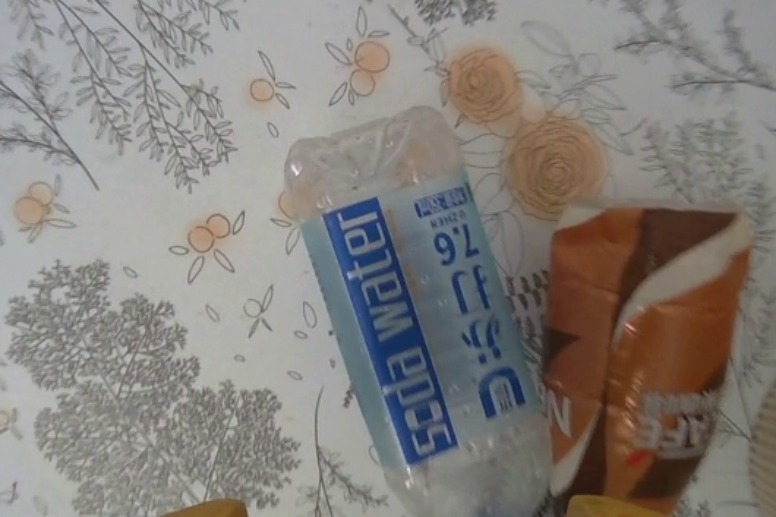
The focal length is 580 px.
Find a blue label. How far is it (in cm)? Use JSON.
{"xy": [359, 230], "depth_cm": 15.8}
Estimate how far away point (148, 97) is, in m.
0.207
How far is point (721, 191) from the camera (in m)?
0.226
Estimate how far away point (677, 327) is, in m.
0.165
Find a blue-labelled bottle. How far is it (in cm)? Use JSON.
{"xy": [381, 199], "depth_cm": 15.8}
